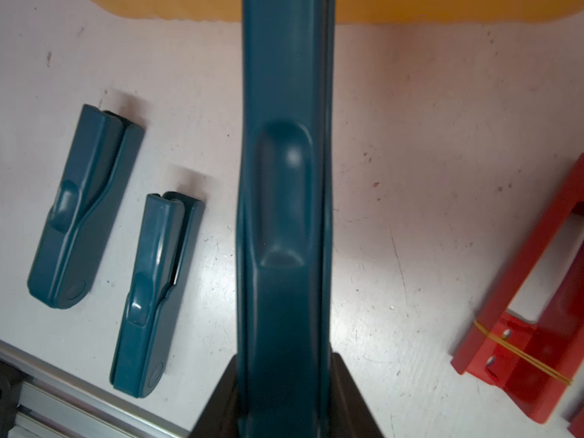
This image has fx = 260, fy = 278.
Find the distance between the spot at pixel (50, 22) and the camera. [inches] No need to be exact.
The camera is 8 inches from the spot at pixel (50, 22).
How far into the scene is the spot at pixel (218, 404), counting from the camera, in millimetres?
It's about 71 millimetres away.
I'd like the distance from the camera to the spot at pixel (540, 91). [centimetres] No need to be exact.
Its depth is about 16 centimetres.
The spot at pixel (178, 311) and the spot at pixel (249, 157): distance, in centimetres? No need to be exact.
Estimated: 17 centimetres.
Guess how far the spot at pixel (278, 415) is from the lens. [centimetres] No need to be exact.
8 centimetres, roughly.
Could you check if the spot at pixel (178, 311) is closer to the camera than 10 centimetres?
no
